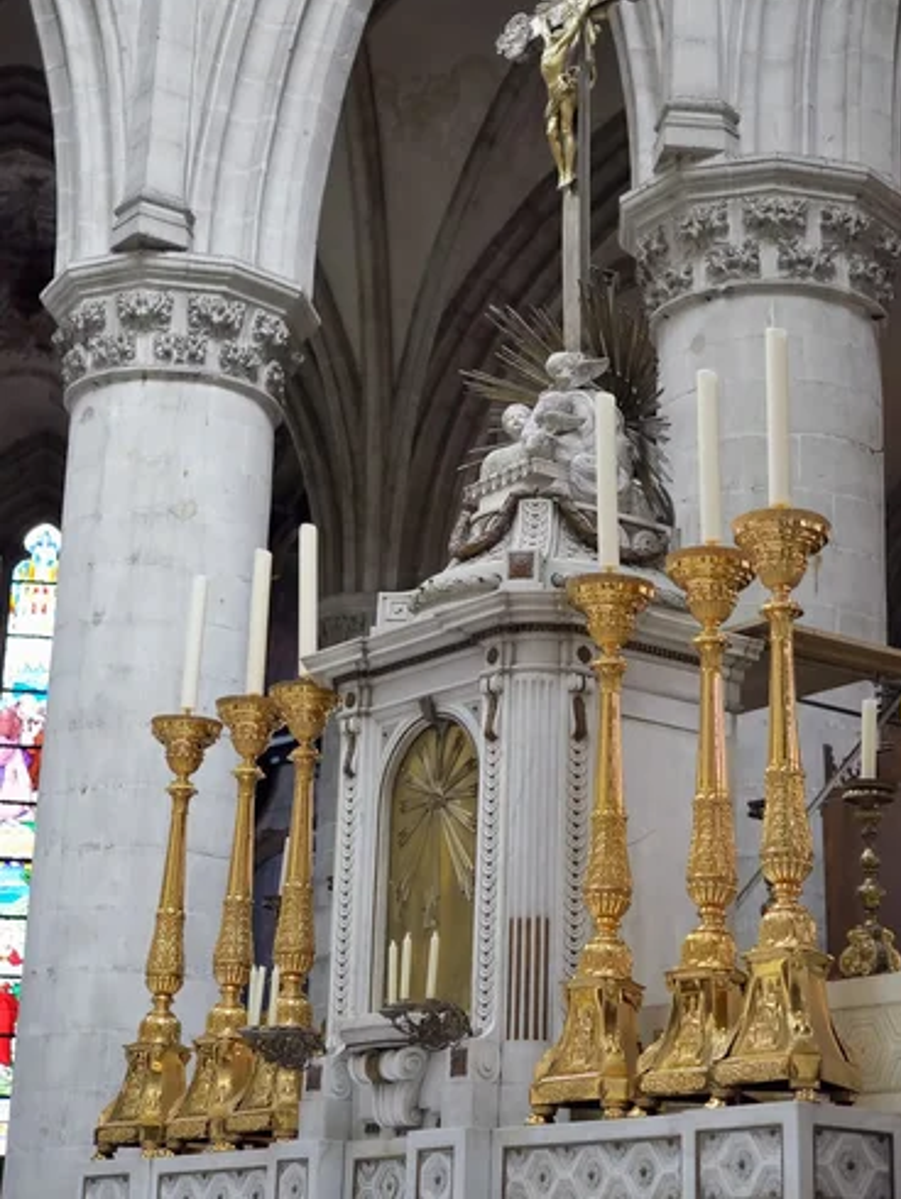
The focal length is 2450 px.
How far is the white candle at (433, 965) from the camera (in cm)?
500.8
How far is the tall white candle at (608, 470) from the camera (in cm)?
479.3
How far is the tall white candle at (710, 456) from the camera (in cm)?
471.5
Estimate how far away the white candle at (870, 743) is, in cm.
563.7
